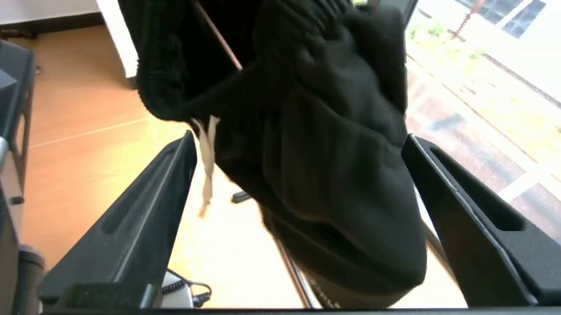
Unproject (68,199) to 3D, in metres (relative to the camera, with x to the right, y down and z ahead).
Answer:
(-0.828, 0.160, 1.097)

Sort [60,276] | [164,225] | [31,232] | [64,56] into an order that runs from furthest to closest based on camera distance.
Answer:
[64,56]
[31,232]
[164,225]
[60,276]

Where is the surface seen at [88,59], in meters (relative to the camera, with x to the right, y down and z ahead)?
(-1.073, -0.552, 1.571)

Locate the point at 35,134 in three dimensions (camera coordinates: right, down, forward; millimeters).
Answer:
(-1107, -109, 1264)

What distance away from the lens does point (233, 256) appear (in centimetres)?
107.9

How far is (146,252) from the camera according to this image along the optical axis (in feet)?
0.322

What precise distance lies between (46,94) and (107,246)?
69.24 inches

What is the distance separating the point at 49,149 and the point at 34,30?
2.937 ft

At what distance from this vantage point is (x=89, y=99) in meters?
1.402

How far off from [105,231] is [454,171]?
138 millimetres

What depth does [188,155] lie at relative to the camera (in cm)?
14.4

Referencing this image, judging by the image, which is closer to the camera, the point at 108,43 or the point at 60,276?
the point at 60,276

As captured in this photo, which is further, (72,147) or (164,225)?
(72,147)

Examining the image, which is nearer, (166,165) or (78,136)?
(166,165)

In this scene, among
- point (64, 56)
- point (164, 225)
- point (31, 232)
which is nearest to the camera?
point (164, 225)

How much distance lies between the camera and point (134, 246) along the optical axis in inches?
3.57

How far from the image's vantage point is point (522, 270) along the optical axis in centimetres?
8.3

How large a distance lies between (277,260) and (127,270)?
3.512 feet

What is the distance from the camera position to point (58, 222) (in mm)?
1041

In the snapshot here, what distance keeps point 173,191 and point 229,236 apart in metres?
1.054

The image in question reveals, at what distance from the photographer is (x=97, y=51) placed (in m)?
1.621

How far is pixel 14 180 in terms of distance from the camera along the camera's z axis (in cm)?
33.7

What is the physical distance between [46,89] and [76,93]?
0.161m
